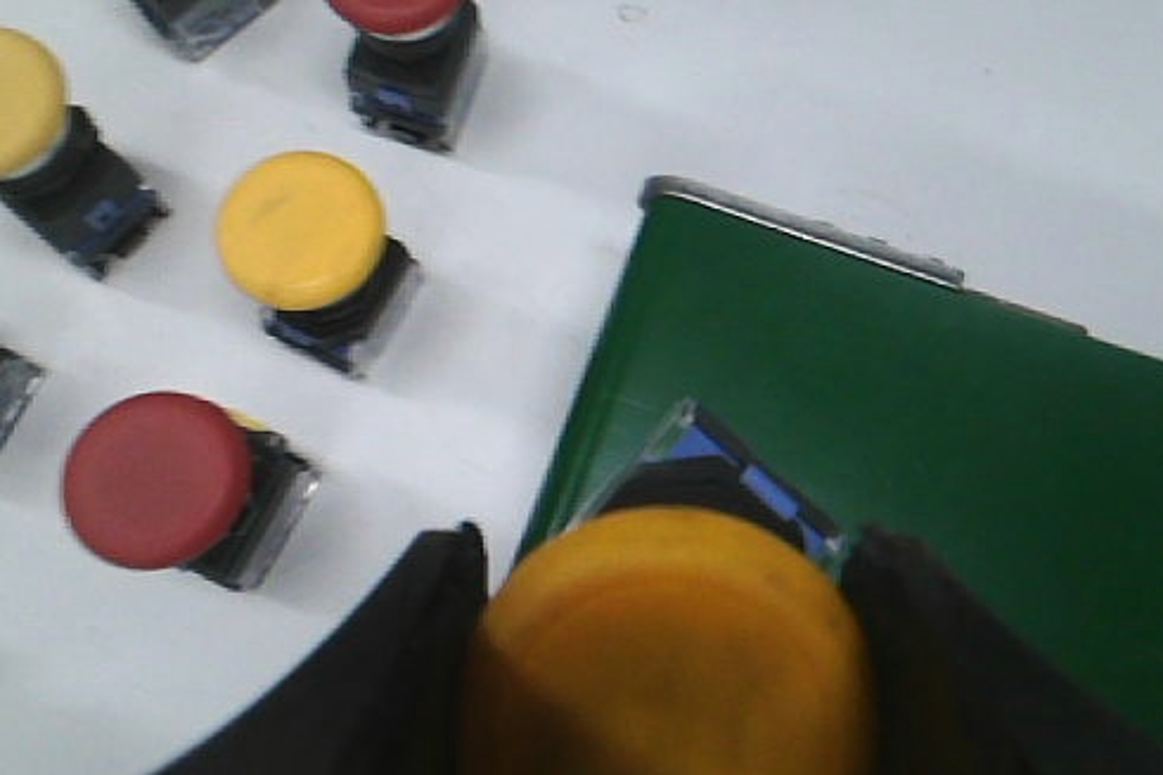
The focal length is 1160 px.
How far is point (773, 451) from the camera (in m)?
0.270
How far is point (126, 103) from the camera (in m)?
0.350
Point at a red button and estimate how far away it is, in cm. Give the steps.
Pixel: (159, 468)
Endpoints: (65, 479), (249, 479)
Size in pixels = 249 - 65 = 184 px
Physical size ≈ 3.8 cm
Distance = focal length * physical size / size in pixels = 1160 * 3.8 / 184 = 24.0 cm
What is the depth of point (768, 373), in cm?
27.4
